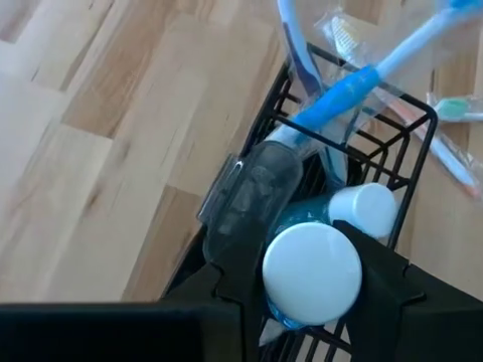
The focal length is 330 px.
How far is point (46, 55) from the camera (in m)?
0.230
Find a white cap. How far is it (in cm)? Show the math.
Pixel: (311, 269)
Edges: (312, 223), (312, 325)
Size in the image = 325 - 223 = 102 px
Real size ≈ 2.2 cm
Depth = focal length * real size / size in the image = 330 * 2.2 / 102 = 7.1 cm
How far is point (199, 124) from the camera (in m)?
0.237
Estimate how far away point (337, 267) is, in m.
0.073
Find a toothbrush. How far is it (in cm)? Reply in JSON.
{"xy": [461, 109], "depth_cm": 25.8}
